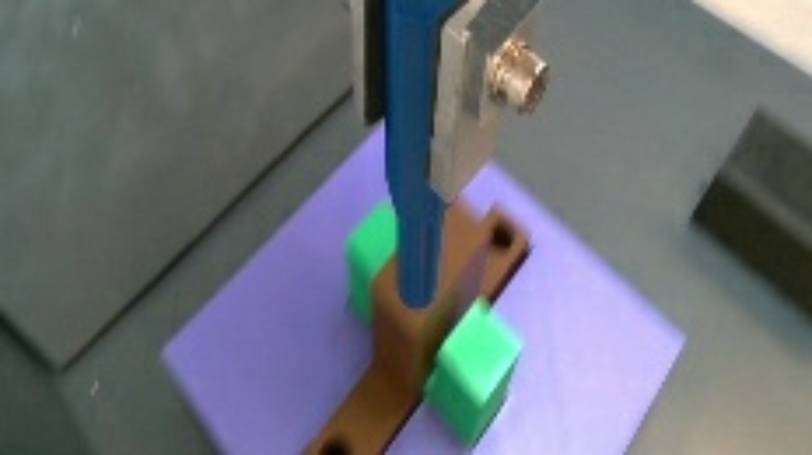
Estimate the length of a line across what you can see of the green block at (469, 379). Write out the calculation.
Actual size ≈ 6.2 cm
Edges: (441, 417), (510, 325)
Size in pixels = √((510 − 441)² + (417 − 325)²) = 115 px
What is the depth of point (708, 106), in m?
0.490
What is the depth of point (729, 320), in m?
0.400
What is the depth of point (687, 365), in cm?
38.5
